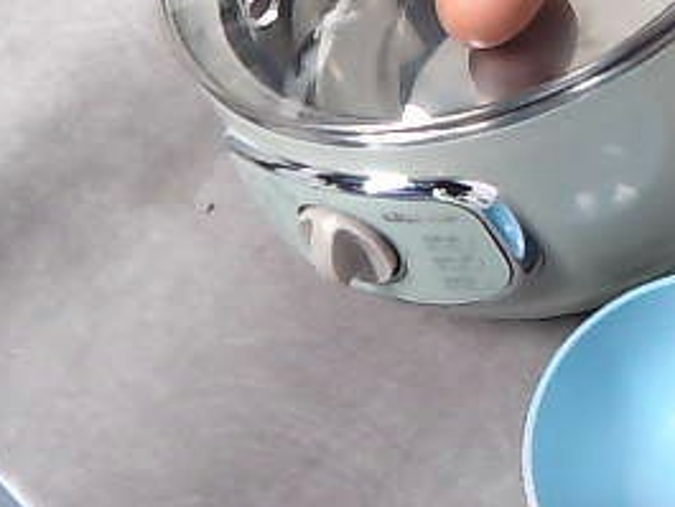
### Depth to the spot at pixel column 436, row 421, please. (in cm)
Estimated at 44.1 cm.

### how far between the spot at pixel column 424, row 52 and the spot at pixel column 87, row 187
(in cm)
~19.6 cm

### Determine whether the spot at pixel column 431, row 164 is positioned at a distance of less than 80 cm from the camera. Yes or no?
Yes

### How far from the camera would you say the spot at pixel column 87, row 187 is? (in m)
I'd say 0.586 m.

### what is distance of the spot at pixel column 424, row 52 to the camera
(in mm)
Roughly 496 mm.

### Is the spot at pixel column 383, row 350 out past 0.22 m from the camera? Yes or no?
Yes

